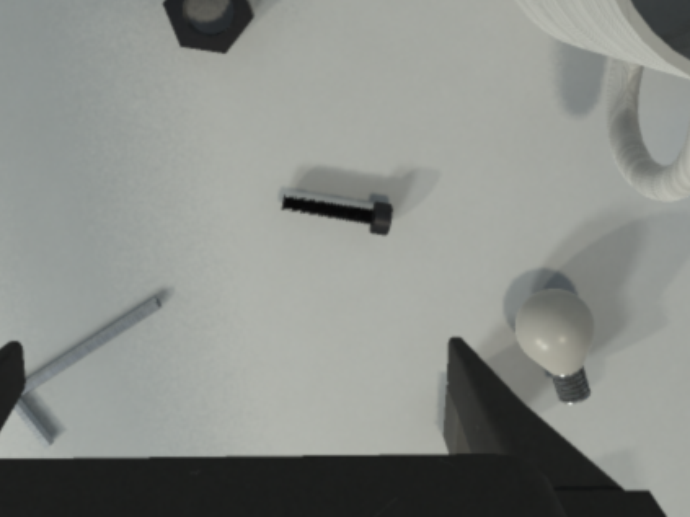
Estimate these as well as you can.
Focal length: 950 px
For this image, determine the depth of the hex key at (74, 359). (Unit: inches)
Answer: roughly 13.4 in
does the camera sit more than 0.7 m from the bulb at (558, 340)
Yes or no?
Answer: no
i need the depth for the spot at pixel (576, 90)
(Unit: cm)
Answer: roughly 32.7 cm
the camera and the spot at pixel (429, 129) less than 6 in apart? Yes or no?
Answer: no
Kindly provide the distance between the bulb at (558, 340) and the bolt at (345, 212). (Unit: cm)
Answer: roughly 8.4 cm
